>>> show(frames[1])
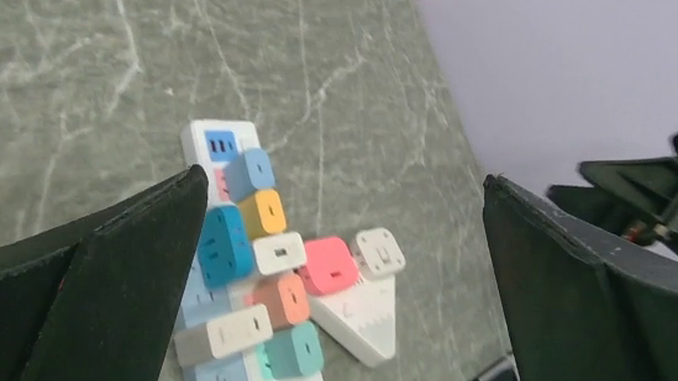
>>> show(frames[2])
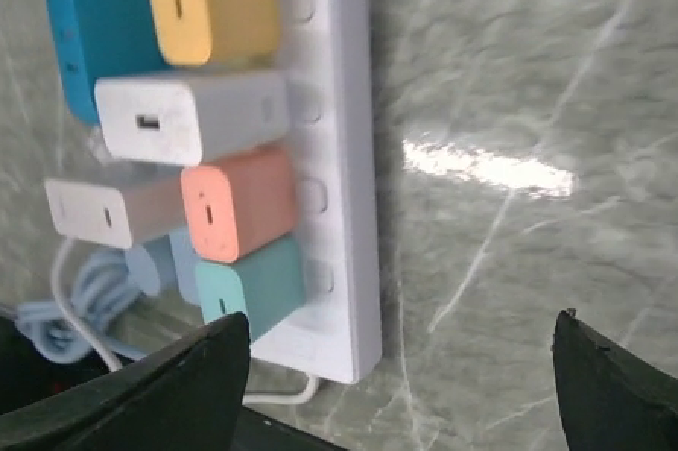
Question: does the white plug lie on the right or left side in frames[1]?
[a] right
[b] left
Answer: b

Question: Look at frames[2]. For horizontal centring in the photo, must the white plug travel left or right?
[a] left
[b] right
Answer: b

